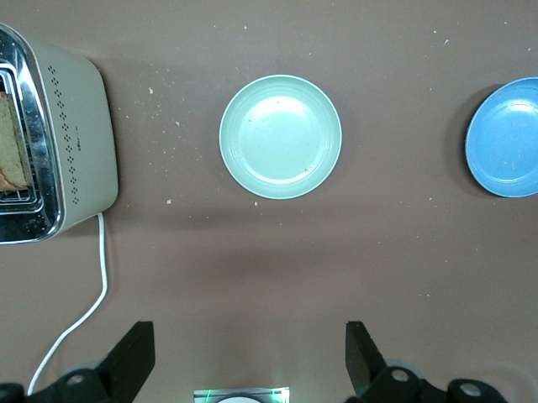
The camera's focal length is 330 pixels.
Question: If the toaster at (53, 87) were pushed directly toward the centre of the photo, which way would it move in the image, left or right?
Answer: Right.

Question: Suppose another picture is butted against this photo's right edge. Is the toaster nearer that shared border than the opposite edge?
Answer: No.

